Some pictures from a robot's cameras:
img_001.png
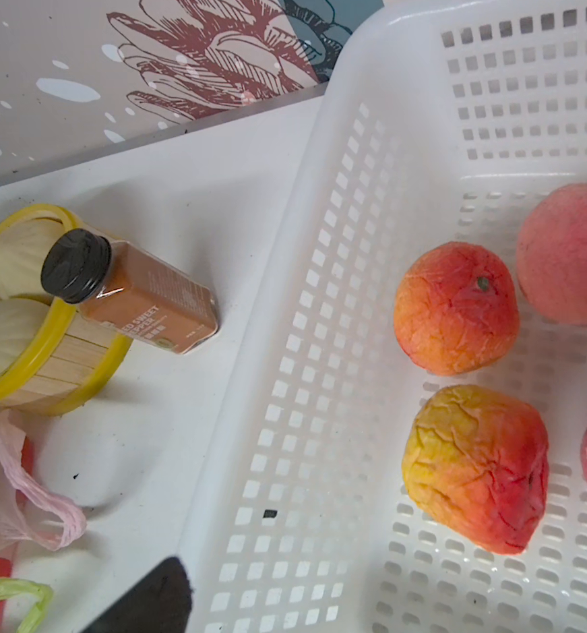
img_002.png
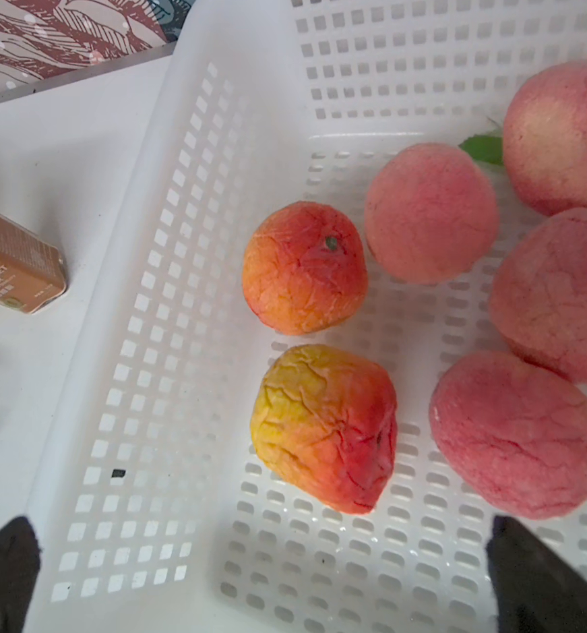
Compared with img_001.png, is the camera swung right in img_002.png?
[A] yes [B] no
A
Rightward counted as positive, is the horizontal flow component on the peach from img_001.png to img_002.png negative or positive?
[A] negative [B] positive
A
